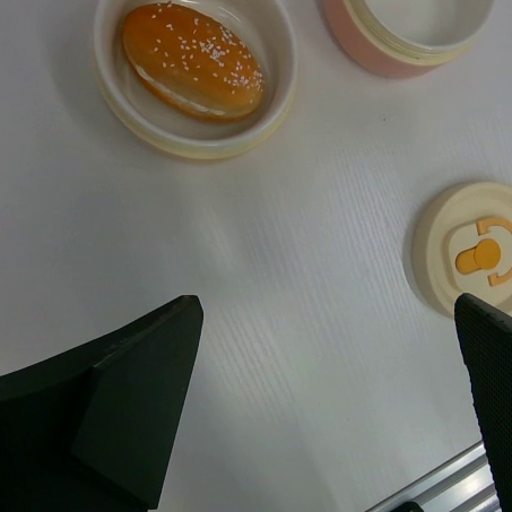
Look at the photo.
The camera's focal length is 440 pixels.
How wide is the sesame bun, for grasping purposes? Report lengths in cm.

About 5.3 centimeters

depth of the sesame bun
Report lengths in cm.

About 23.3 centimeters

